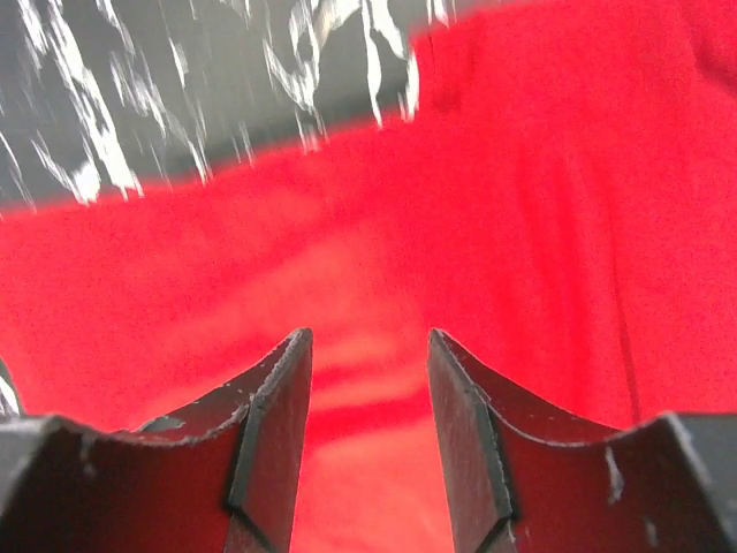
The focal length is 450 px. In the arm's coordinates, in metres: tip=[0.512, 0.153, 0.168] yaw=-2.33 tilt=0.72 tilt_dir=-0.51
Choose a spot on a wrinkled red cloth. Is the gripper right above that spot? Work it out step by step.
Wrinkled red cloth: at (546, 219)
Going straight down, the gripper lands at: (418, 270)
Gap right in the picture: about 0.077 m
Gap up in the picture: about 0.033 m
Picture right, in the arm's axes = (cos(yaw), sin(yaw)) = (cos(-2.33), sin(-2.33)) = (-0.688, -0.725)
Picture up, in the arm's axes = (-sin(yaw), cos(yaw)) = (0.725, -0.688)
Move = gap right * picture right + gap up * picture up = 0.077 * (-0.688, -0.725) + 0.033 * (0.725, -0.688) = (-0.029, -0.079) m
Target = tip + move = (0.512, 0.153) + (-0.029, -0.079) = (0.483, 0.074) m
Distance to move = sqrt((-0.029)^2 + (-0.079)^2) = 0.084 m
Lined up (within 0.02 m)? 0.084 >= 0.02, so no
